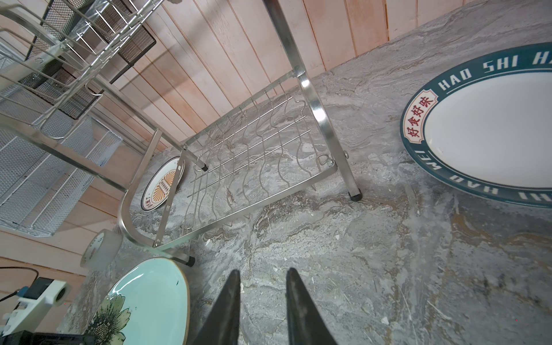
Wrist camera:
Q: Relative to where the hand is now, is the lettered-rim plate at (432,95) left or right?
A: Right
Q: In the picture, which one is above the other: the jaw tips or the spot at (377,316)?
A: The jaw tips
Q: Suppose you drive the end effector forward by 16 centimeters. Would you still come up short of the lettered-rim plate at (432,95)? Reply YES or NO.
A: YES
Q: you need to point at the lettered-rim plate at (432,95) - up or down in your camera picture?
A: Up
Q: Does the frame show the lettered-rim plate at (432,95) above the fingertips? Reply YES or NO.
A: YES
